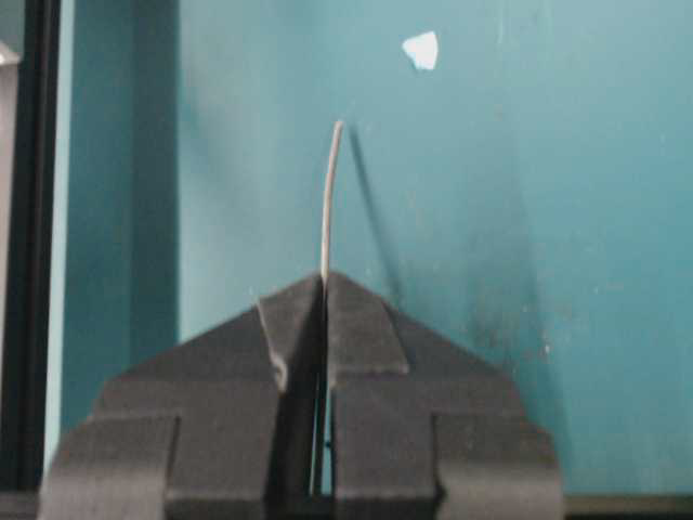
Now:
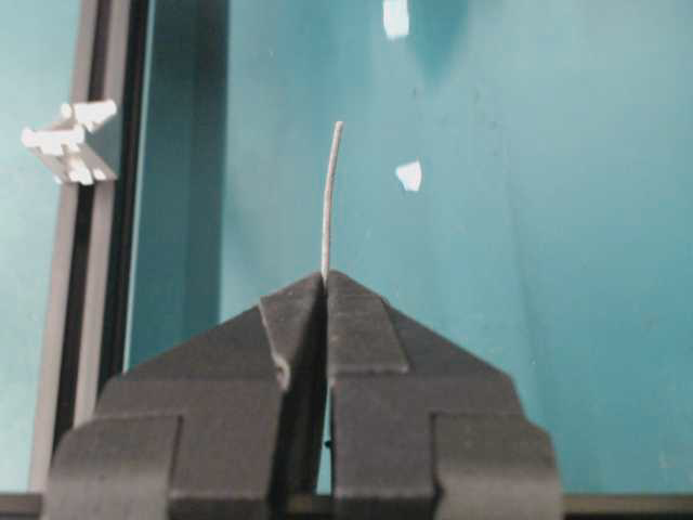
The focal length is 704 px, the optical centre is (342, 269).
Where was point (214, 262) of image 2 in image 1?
[171, 179]
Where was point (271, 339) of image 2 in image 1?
on the gripper
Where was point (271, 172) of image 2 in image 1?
[238, 57]
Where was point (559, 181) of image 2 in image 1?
[623, 45]
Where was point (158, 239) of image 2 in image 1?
[98, 154]
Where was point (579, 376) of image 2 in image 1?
[660, 304]
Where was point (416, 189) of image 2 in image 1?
[430, 66]
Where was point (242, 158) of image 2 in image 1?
[199, 41]
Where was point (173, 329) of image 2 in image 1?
[123, 269]
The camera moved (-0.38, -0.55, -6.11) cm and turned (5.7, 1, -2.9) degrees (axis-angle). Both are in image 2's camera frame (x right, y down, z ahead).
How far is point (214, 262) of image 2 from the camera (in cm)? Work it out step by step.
In image 1: (171, 179)
Lens distortion: small
Corrected for the turn = (171, 179) rotated by (-5.7, -1, 2.9) degrees = (162, 240)
Disparity in x = 162 - 214 = -52 px
Pixels from centre = 162 - 342 = -180 px
Depth = (focal length * move right - pixels from centre * move ahead) / disparity = (704 * (-0.38) - (-180) * (-6.11)) / (-52) = (-267.52 - 1099.8) / (-52) = -1367.32 / (-52) = 26.3 cm
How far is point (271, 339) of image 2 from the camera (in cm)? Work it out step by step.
In image 1: it moves with the camera, so can't triangulate
Depth by eye ≈ 10.0 cm
